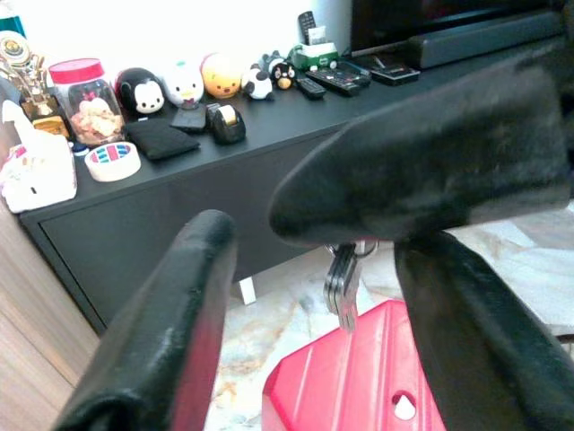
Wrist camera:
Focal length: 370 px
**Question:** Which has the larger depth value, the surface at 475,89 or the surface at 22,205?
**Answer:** surface at 22,205

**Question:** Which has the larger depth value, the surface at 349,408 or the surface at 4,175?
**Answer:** surface at 4,175

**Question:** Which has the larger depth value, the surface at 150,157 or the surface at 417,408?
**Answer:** surface at 150,157

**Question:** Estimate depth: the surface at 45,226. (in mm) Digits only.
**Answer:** 615

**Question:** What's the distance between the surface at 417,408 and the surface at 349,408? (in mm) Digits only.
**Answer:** 81

